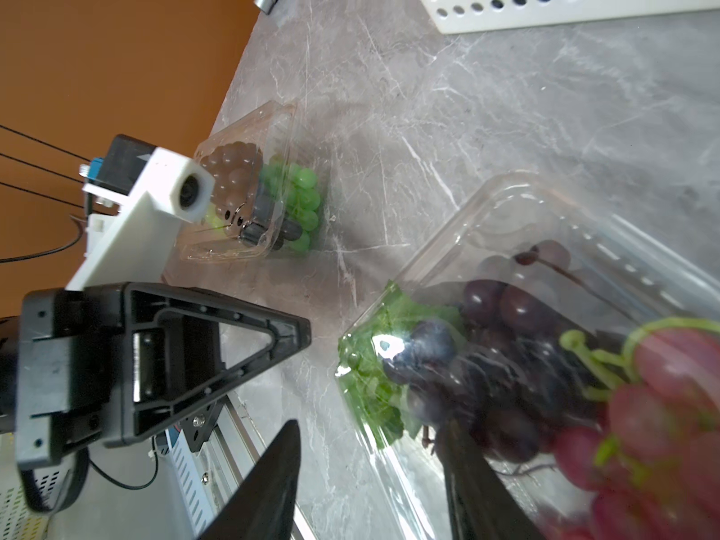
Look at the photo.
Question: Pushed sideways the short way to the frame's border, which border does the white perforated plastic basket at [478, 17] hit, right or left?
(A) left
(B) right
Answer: B

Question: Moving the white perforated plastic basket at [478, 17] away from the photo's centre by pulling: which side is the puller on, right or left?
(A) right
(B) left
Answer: A

